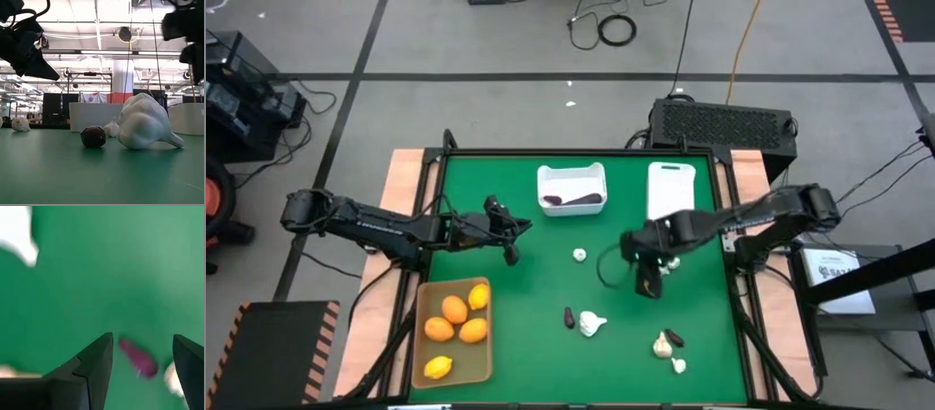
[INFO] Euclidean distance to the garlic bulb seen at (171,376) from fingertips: 11 cm.
